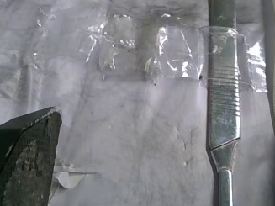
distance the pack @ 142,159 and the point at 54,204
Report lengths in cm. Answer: 2.7
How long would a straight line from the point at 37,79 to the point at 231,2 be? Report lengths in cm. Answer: 8.9
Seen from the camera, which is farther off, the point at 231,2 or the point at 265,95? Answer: point at 231,2
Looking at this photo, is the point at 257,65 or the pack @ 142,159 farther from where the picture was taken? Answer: point at 257,65
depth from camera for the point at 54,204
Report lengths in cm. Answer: 8.7
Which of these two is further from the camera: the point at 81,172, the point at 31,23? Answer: point at 31,23
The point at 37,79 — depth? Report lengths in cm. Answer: 11.1
